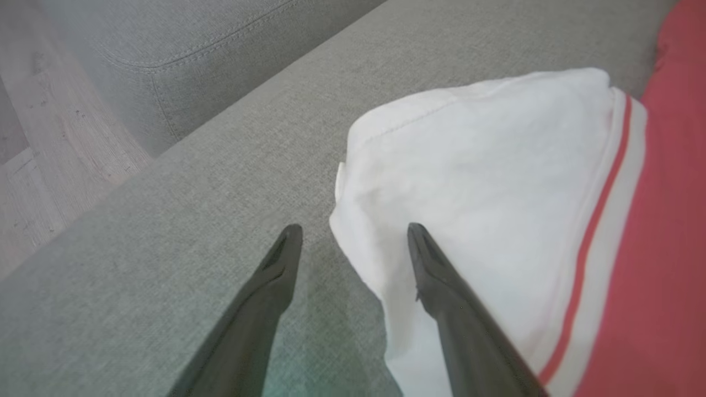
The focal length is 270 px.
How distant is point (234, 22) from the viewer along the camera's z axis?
25.3 cm

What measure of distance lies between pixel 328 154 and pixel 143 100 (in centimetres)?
24.0

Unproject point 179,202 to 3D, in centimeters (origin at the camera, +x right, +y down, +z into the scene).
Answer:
(-8.6, -0.4, 13.1)

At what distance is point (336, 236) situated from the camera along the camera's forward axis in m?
0.109

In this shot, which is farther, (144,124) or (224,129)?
(144,124)

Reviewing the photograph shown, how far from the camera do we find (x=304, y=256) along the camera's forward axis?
109 mm

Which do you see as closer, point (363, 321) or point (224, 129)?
point (363, 321)

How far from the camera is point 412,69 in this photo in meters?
0.157

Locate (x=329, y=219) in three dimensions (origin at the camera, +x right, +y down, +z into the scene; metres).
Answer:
(-0.010, 0.004, 0.115)

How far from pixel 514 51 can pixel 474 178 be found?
10.2 cm

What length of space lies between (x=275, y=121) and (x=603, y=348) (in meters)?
0.172

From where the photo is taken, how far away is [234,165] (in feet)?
0.453

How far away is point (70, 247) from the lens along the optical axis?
0.418ft

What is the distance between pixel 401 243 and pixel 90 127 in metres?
0.896

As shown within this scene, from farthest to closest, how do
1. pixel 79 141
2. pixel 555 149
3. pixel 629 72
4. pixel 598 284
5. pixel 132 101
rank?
1. pixel 79 141
2. pixel 132 101
3. pixel 629 72
4. pixel 555 149
5. pixel 598 284

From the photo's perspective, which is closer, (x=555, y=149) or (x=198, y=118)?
(x=555, y=149)

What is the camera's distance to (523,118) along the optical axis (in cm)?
11.4

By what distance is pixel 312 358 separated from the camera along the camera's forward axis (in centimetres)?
9.2

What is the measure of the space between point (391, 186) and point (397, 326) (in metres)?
0.055

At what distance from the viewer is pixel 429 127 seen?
119 mm

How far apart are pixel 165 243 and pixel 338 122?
0.102m

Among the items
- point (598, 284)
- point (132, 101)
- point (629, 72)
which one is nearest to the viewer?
point (598, 284)

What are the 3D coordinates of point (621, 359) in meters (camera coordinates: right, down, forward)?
(0.087, 0.048, 0.082)
